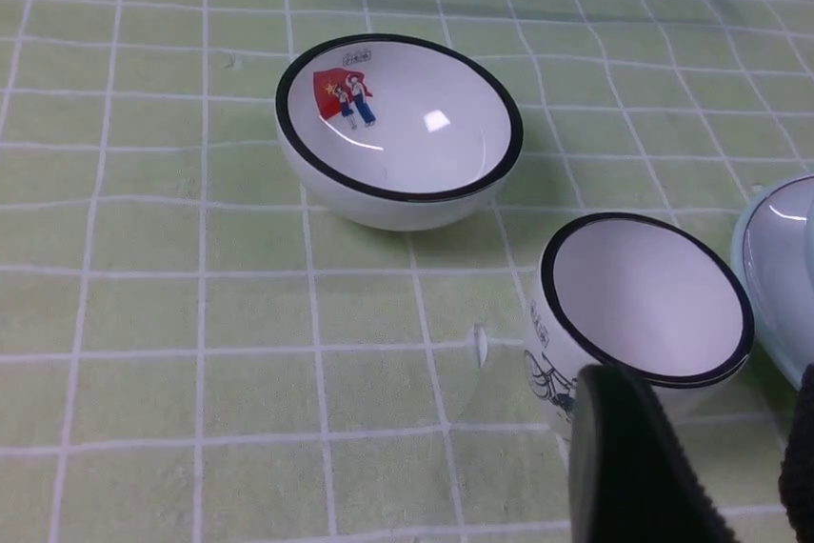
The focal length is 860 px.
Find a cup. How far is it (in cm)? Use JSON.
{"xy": [640, 306], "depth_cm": 33.3}
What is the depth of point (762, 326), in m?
0.37
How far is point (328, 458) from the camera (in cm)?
32.4
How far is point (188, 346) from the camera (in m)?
0.35
